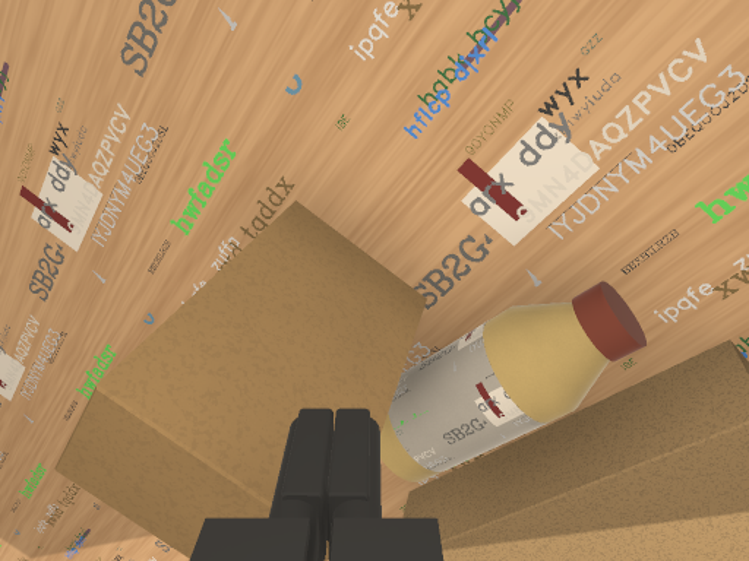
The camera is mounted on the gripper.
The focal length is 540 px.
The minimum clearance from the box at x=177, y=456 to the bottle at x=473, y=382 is 0.9 centimetres.
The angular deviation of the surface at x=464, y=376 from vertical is 40 deg.
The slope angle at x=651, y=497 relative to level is 0 deg.
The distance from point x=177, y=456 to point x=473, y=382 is 12.4 centimetres.
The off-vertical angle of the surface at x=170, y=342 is 0 deg.
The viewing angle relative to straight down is 33 deg.
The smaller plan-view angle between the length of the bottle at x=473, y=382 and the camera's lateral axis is 45 deg.
